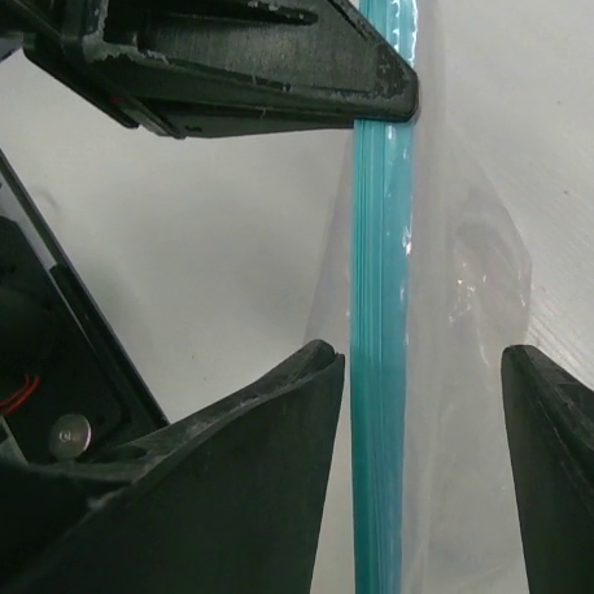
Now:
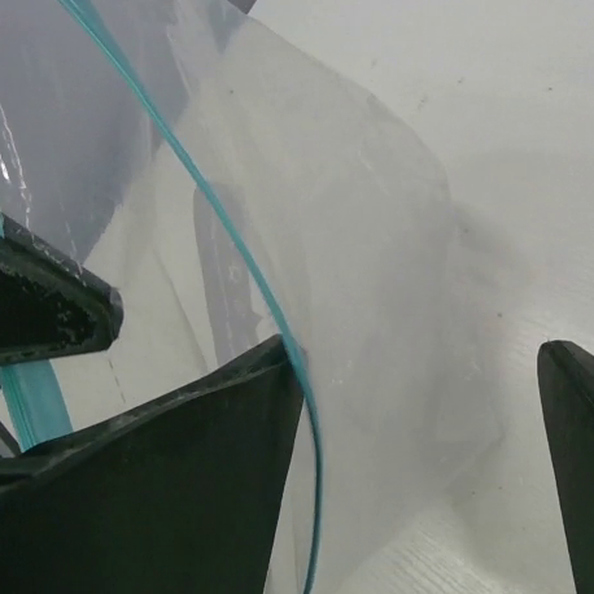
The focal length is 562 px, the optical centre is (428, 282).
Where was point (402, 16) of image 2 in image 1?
out of view
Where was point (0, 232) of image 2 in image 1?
moved
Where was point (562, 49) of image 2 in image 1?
out of view
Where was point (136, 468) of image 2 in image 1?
on the gripper
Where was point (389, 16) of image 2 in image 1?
out of view
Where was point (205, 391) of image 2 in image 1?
on the gripper
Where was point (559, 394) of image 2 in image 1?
on the gripper
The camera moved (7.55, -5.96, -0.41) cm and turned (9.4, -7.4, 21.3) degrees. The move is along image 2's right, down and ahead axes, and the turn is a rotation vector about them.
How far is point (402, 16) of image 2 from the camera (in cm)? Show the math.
Same point in image 1: out of view, so can't triangulate
Estimated depth: about 50.2 cm
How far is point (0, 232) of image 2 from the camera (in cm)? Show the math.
Same point in image 1: it moved, so can't triangulate
Estimated depth: about 14.0 cm
